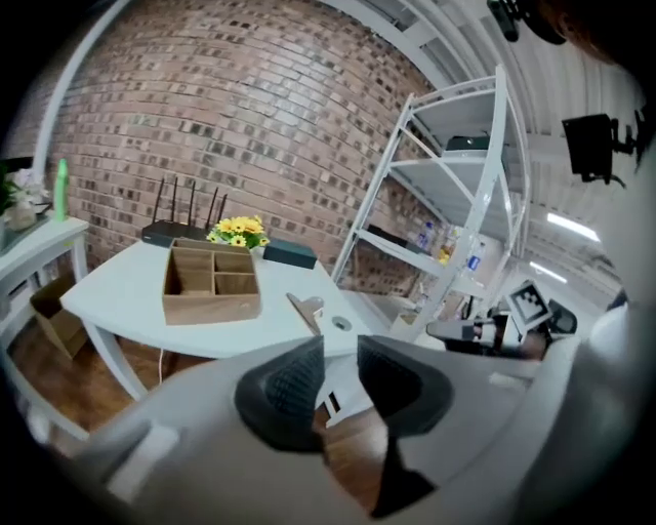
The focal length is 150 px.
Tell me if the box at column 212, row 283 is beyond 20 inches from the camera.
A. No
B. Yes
A
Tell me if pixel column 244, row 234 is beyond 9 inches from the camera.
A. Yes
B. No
A
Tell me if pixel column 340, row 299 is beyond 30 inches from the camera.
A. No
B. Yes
A
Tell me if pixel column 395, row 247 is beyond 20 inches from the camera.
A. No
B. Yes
B
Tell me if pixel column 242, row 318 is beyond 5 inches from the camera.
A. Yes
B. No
A
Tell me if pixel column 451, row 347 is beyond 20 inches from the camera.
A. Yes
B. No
B
